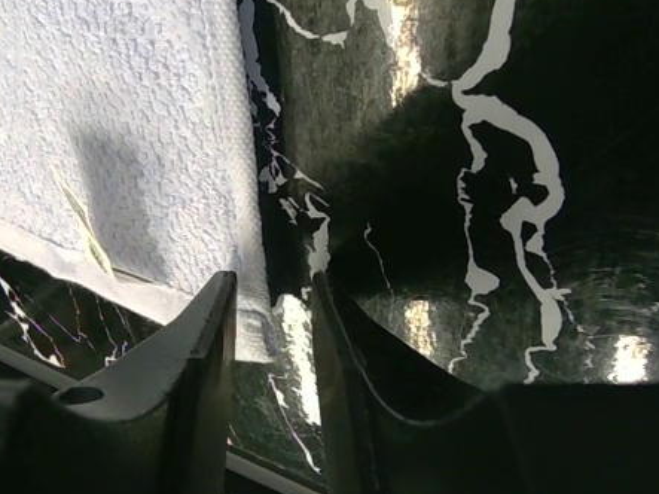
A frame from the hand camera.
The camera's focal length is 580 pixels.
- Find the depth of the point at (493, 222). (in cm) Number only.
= 12.0
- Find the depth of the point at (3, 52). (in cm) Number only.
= 15.4
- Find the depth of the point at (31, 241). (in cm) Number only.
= 20.1
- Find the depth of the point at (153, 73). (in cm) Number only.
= 13.2
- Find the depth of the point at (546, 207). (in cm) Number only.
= 11.3
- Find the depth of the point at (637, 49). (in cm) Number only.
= 9.2
